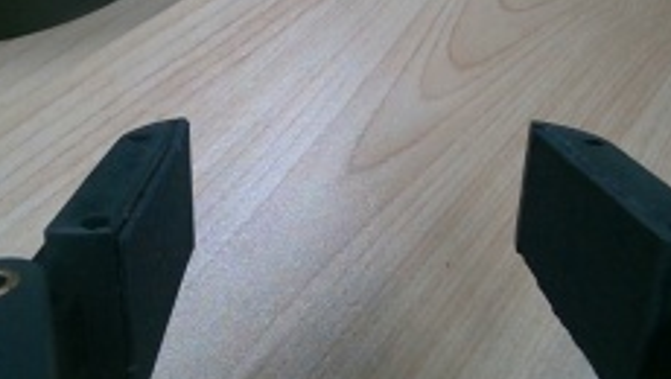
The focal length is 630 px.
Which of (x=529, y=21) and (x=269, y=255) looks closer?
(x=269, y=255)

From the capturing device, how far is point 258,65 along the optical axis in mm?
171

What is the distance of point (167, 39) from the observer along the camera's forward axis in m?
0.175

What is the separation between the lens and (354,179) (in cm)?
15.2

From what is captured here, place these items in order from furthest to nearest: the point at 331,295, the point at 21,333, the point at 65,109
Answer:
the point at 65,109, the point at 331,295, the point at 21,333

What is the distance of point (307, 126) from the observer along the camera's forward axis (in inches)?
6.31

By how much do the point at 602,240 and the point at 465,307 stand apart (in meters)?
0.069

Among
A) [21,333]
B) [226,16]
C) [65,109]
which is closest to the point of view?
[21,333]

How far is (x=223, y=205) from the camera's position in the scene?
14.7cm

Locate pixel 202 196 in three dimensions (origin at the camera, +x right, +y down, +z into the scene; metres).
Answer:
(-0.031, 0.002, 0.148)

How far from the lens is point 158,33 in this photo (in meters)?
0.177

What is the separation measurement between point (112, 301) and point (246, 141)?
8.9 cm

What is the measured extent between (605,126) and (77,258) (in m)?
0.137

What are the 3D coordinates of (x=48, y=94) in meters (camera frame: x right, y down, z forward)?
(-0.077, -0.025, 0.162)

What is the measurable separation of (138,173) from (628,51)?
0.149 meters

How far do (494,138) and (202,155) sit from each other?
73mm

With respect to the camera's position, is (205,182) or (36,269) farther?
(205,182)

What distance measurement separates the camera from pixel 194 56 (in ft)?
0.564

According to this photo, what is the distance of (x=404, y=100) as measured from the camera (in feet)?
0.545

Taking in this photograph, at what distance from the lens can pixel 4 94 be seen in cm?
16.2

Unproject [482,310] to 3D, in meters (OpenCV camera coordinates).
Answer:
(0.030, 0.025, 0.136)

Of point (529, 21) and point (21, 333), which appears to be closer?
point (21, 333)

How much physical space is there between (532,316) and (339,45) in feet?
0.287
